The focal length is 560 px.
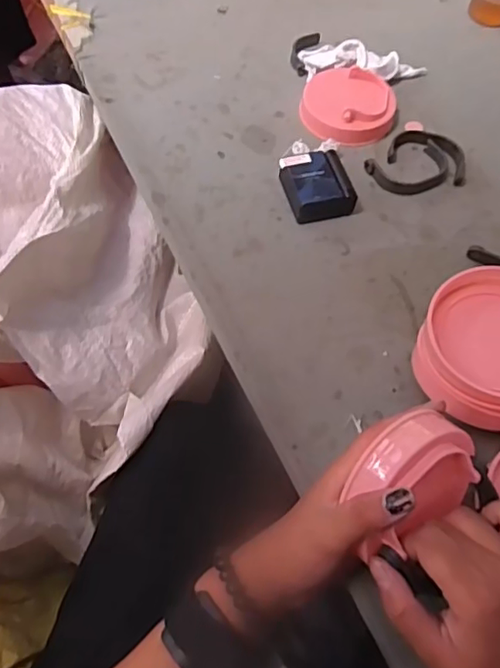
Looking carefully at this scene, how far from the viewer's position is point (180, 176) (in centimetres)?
53.4

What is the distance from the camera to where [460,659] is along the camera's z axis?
29.7 centimetres

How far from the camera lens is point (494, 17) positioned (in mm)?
659

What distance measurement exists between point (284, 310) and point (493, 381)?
0.545 feet

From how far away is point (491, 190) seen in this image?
1.809 ft

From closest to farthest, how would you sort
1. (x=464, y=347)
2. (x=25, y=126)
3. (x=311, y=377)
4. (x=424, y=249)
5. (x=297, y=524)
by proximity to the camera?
(x=297, y=524)
(x=464, y=347)
(x=311, y=377)
(x=424, y=249)
(x=25, y=126)

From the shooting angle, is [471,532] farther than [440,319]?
No

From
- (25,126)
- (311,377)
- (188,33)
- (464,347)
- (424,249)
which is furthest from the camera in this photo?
(188,33)

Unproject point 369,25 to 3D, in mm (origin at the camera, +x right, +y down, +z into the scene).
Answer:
(138, -365, 653)

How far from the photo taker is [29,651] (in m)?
0.461

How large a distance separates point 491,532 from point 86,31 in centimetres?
64.1

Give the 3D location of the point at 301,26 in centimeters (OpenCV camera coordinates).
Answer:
(5.8, -36.1, 64.3)

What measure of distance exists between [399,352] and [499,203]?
0.659 feet

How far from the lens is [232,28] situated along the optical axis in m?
0.645

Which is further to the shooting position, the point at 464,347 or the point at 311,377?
the point at 311,377

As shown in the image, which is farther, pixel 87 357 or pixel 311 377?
pixel 87 357

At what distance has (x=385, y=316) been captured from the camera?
1.558ft

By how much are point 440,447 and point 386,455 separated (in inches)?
1.25

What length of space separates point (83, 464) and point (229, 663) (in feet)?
0.960

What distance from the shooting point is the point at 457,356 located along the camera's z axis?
402 mm

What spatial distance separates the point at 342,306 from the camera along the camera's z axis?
18.80 inches

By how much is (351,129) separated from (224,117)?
131 millimetres

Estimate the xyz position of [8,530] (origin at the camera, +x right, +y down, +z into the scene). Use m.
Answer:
(-0.183, 0.146, 0.416)
